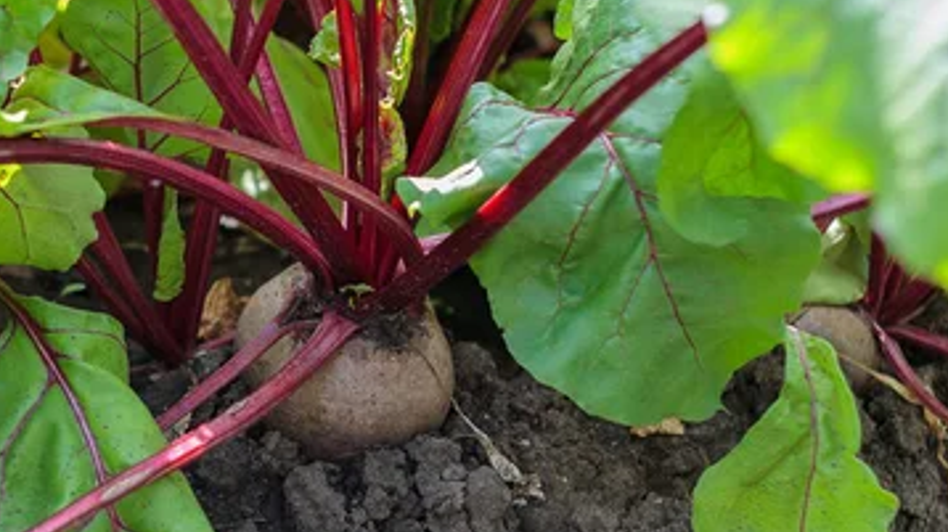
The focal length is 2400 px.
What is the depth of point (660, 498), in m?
0.81
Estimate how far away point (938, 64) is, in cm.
54.3
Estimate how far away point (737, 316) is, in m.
0.72
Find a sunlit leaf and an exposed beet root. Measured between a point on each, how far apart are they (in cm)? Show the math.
Sunlit leaf: pixel (801, 504), depth ≈ 74.4 cm
Exposed beet root: pixel (356, 377), depth ≈ 78.9 cm
Difference across the image ≈ 14.1 cm
Depth difference = 78.9 − 74.4 = 4.5 cm
Straight-line distance = √(difference across the image² + depth difference²) = √(14.1² + 4.5²) = 14.8 cm
